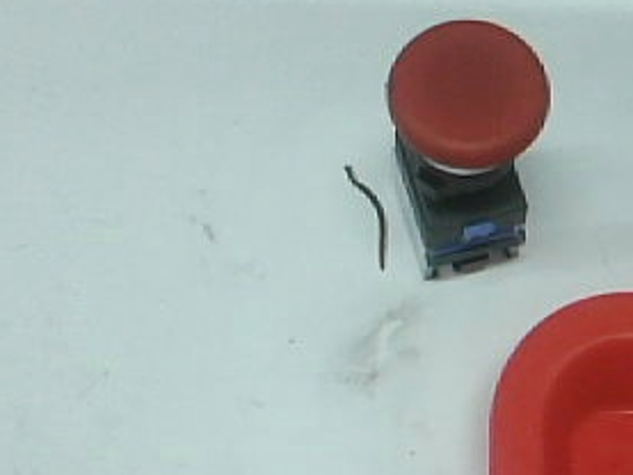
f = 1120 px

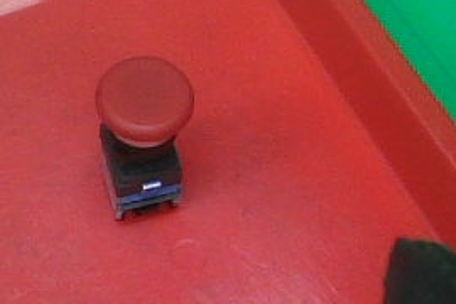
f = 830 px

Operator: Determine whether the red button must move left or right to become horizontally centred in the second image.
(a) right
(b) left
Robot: a
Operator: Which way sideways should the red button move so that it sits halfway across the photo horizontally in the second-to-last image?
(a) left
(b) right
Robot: a
